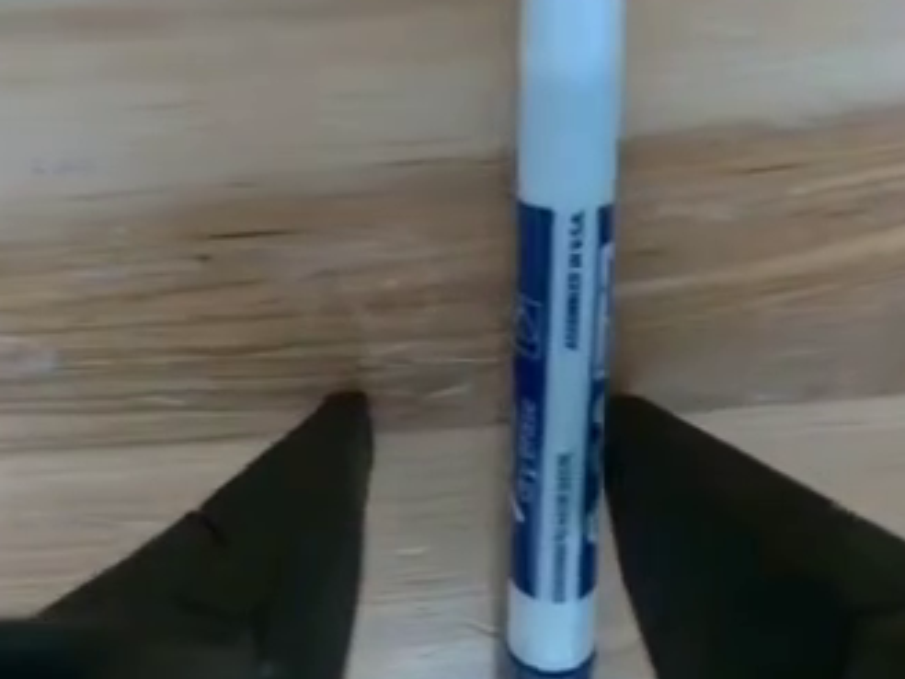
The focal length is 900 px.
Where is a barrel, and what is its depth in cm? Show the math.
Position in the image: (550, 470)
Edge pixels: (513, 324), (610, 327)
Span in pixels = √((610 − 513)² + (327 − 324)²) = 97 px
Real span ≈ 1.0 cm
Distance = focal length × real span ÷ span in pixels = 900 × 1.0 ÷ 97 = 9.3 cm
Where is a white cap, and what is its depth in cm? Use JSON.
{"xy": [569, 59], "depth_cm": 8.3}
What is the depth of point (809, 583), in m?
0.06
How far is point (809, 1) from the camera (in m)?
0.09
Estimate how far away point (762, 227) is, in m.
0.10
